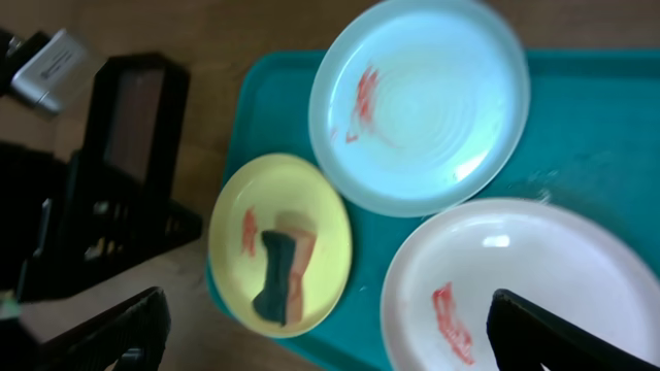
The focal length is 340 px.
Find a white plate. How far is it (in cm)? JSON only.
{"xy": [420, 97], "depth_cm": 29.5}
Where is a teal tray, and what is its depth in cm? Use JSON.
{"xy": [583, 165], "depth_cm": 24.1}
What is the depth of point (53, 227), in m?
0.14
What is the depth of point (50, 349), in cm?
6.0
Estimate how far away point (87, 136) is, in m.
0.54
